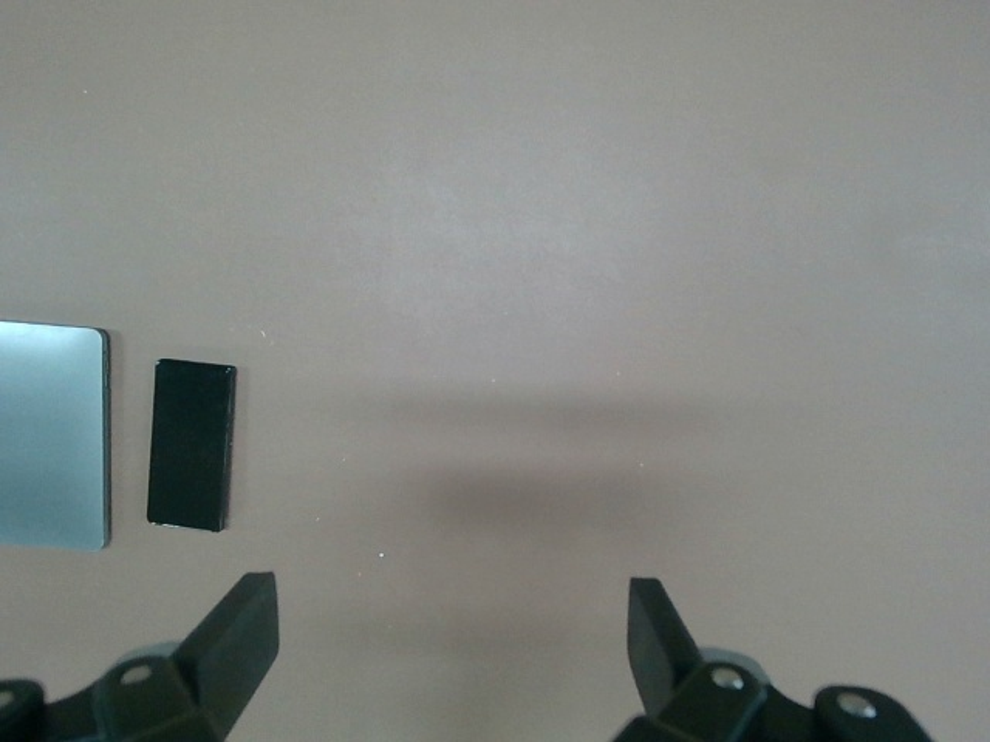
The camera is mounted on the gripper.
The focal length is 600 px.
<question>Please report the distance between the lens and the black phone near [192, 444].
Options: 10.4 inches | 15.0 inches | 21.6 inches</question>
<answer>21.6 inches</answer>
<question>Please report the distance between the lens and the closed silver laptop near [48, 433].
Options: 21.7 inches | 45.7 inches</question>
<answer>21.7 inches</answer>
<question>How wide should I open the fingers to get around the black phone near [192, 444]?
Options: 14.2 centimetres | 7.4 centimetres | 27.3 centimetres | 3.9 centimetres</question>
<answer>7.4 centimetres</answer>
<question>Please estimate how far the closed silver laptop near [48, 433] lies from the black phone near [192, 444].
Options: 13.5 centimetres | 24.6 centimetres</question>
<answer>13.5 centimetres</answer>
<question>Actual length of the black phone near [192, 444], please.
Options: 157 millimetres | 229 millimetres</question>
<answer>157 millimetres</answer>
